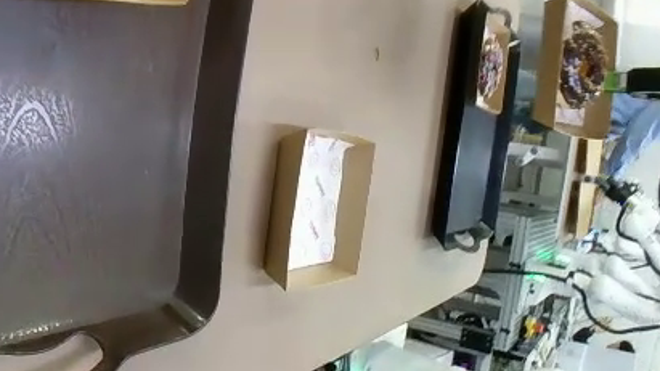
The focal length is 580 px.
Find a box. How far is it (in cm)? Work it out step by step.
Pixel: (318, 254)
Endpoints: (309, 286), (329, 130)
Span in the image = √((329 − 309)² + (286 − 130)²) = 157 px
Physical span ≈ 15.3 cm
Distance = focal length × physical span / span in the image = 580 × 15.3 / 157 = 56.5 cm
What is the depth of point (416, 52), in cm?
69.8
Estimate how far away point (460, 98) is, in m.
0.825
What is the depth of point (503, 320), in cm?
266.1
